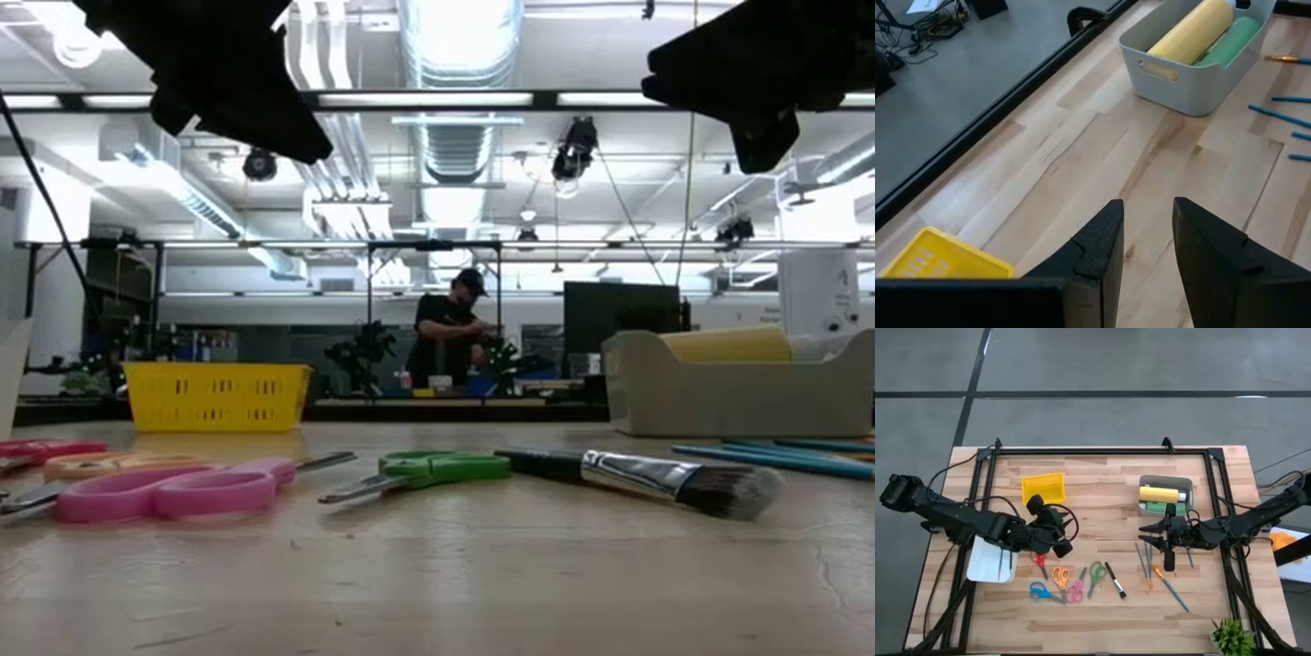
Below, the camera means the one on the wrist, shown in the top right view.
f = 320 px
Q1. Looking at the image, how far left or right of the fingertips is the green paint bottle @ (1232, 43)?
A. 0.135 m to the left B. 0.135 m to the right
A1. B.

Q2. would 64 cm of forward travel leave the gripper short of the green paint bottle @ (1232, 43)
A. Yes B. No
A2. B.

